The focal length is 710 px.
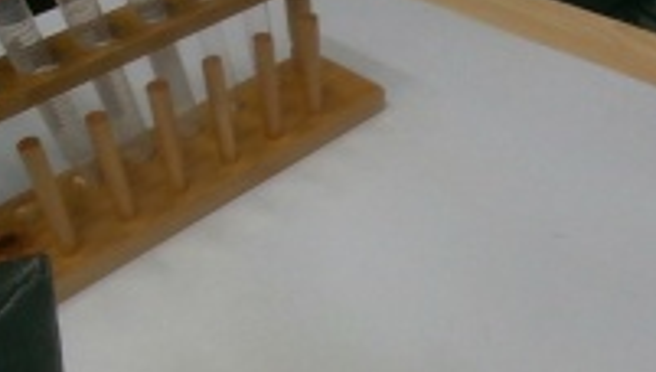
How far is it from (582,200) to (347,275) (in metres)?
0.125

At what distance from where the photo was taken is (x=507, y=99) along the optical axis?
1.386 feet

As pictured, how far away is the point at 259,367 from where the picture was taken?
284mm

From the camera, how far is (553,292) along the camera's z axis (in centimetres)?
30.7

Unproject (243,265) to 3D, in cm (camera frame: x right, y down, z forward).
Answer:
(-4.0, 3.8, 33.0)

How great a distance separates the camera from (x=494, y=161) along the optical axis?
0.378 m

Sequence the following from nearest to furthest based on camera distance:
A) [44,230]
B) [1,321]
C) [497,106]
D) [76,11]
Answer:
[1,321]
[76,11]
[44,230]
[497,106]

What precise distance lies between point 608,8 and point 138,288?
160.6 cm

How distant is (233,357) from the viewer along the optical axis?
0.289m

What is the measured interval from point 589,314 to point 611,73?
0.651 feet

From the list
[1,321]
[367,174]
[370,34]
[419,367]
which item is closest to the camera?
[1,321]

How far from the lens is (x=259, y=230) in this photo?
0.349 meters

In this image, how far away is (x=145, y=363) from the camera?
28.9 centimetres

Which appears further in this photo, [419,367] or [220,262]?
[220,262]

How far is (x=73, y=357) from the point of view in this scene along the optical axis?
11.56 inches

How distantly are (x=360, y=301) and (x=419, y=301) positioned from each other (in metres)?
0.026

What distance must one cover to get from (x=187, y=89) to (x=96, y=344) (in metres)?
0.138

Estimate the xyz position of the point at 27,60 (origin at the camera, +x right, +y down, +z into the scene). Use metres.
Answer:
(-0.127, -0.053, 0.305)

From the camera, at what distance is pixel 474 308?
0.302 metres

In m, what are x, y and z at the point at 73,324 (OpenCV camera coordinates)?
(-0.112, 0.061, 0.307)

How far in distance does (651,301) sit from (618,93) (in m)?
0.163

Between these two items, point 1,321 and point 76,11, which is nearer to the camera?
point 1,321

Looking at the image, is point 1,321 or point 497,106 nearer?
point 1,321
